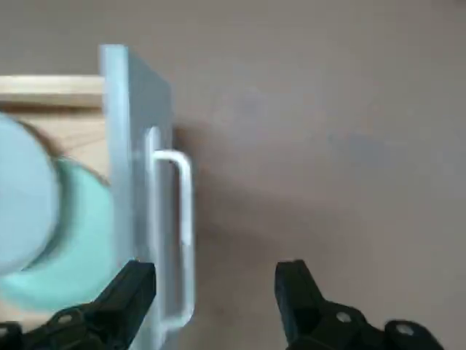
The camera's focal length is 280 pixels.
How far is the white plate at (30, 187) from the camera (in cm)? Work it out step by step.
True size: about 14.6 cm
Opposite edges: (29, 133), (29, 263)
Size in pixels = 263 - 133 = 130 px
Distance from the camera = focal length * true size / size in pixels = 280 * 14.6 / 130 = 31.4 cm
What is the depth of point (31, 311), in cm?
36.0
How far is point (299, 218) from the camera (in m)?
0.512
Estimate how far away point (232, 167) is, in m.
0.501
